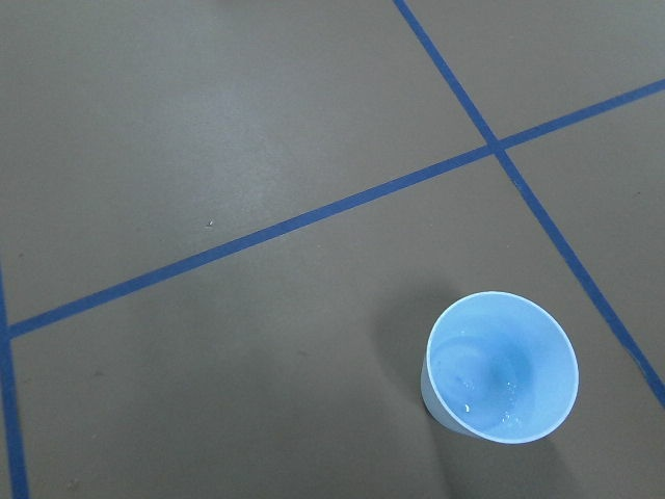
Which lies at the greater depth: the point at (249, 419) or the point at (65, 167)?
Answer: the point at (65, 167)
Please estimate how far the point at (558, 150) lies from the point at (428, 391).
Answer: about 0.246 m
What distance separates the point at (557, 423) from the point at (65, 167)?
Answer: about 0.400 m
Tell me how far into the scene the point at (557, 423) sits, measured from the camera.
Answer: about 0.241 m
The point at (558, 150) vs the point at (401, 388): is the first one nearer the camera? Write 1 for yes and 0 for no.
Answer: 0
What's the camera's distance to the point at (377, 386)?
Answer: about 0.326 m
